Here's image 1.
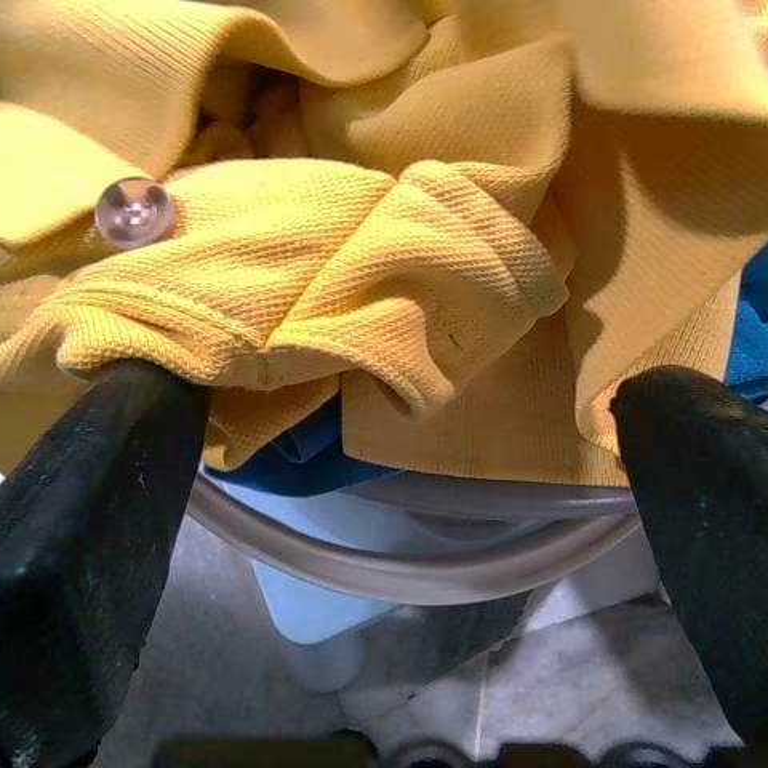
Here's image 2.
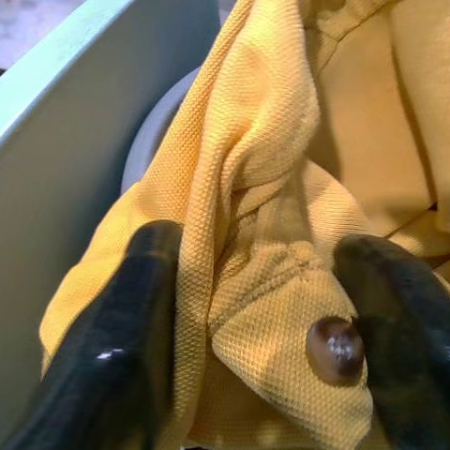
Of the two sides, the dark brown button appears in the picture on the right.
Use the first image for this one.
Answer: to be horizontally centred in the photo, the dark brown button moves right.
